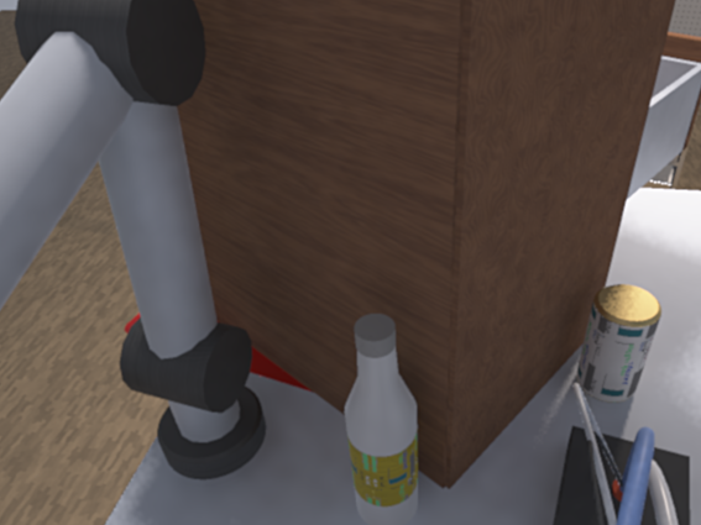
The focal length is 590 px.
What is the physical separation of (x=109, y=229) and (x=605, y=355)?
231.2 cm

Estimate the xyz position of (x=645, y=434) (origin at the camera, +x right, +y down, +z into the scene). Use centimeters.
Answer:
(20.2, 11.8, 38.8)

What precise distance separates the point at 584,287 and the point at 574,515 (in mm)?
241

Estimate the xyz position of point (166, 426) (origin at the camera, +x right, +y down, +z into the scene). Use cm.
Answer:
(-19.1, 17.2, 62.1)

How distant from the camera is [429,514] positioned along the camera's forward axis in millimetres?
551

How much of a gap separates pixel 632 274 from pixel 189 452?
0.623 m

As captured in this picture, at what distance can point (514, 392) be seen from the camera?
1.961 feet

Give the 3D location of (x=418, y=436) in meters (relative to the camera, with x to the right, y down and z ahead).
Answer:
(0.066, 0.168, 0.557)

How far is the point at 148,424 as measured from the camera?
1666mm

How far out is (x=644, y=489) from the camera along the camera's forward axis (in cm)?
33.3

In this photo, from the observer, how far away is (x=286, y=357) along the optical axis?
2.284 ft

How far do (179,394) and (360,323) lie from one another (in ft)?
0.671

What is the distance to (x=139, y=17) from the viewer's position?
388 millimetres

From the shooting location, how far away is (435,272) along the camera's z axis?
424mm

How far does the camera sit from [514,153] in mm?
401

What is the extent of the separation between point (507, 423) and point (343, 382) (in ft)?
0.598

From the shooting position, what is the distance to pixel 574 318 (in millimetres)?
645

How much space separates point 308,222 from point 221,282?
9.75 inches
